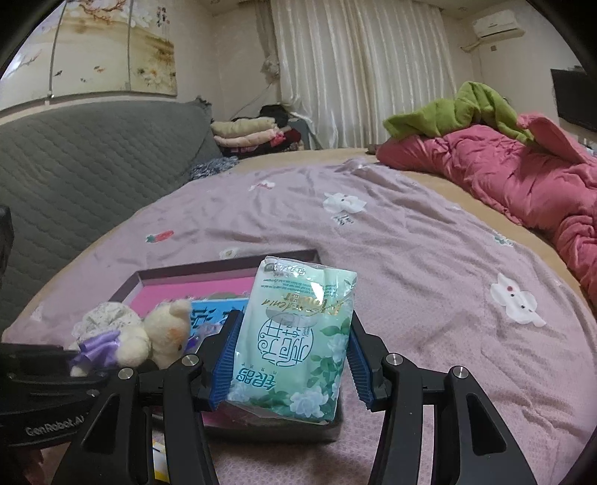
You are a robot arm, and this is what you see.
Question: Tell me the distance from the camera to the mint-green tissue pack at <299, 328>. No need to be exact.
Answer: 96 millimetres

Question: What's the distance from my viewpoint to the surface at <471, 316>? No need to be exact.
Answer: 186 millimetres

Question: More than 160 millimetres between the camera and the surface at <216, 379>? Answer yes or no.
Answer: no

Question: What's the camera depth reading for the surface at <262, 110>? No need to be exact.
Answer: 2250 millimetres

Question: From the camera's point of view, is the surface at <122, 163> or the surface at <330, 387> farther away?
Answer: the surface at <122, 163>

Question: I need to know: is the surface at <190, 406> nearer the camera than the surface at <450, 161> is? Answer yes or no.
Answer: yes

